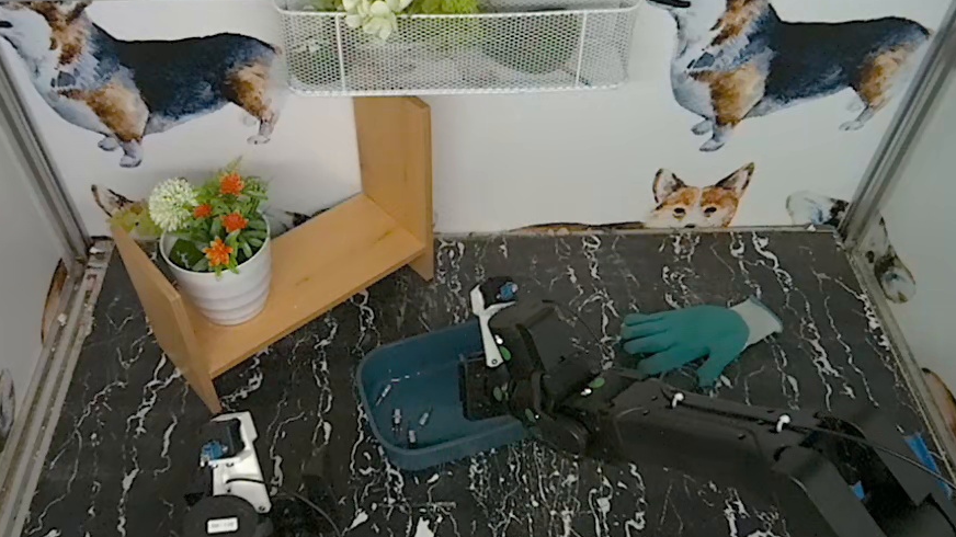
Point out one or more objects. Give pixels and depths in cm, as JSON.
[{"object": "wooden shelf stand", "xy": [350, 243], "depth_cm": 114.5}, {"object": "white pot orange flowers", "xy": [216, 243], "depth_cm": 94.4}]
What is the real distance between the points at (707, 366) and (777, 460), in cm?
56.9
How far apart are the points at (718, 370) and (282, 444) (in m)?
0.57
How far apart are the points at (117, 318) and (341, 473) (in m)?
0.41
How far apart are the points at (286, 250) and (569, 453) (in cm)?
58.2
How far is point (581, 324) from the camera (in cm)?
114.1
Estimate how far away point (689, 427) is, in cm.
62.0
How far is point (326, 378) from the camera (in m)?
1.08
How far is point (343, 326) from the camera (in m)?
1.14
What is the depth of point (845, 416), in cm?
54.1
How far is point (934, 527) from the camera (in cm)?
53.2
